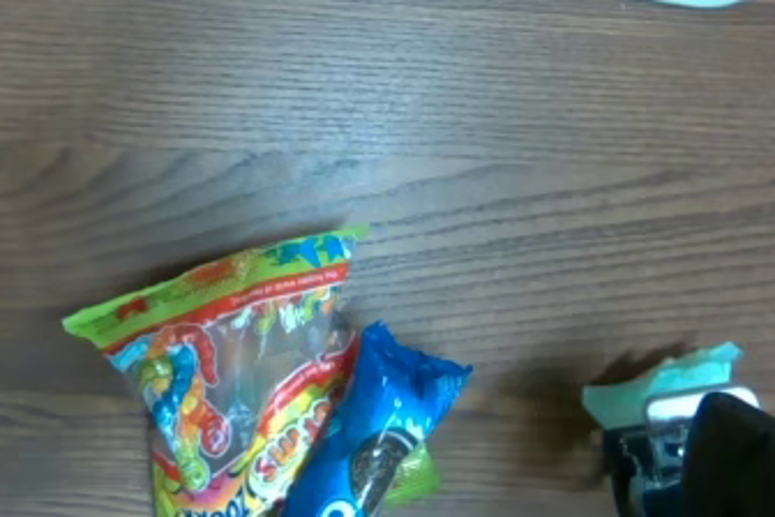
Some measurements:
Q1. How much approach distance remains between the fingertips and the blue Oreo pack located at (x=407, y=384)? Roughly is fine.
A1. ~19 cm

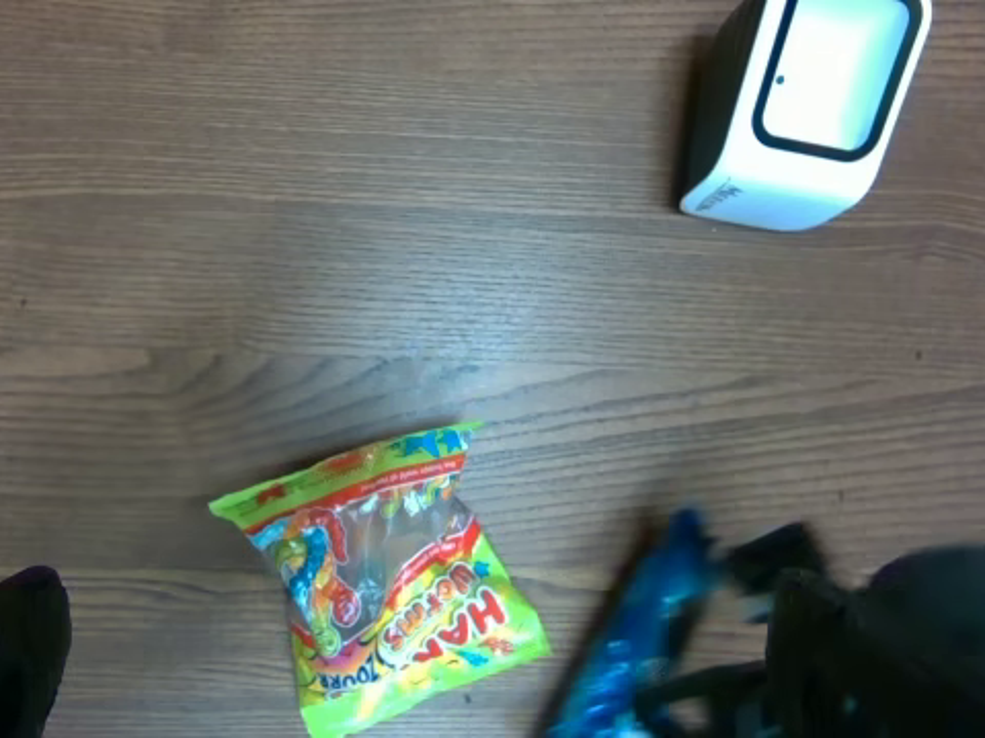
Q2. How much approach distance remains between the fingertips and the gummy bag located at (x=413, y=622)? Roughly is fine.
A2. ~19 cm

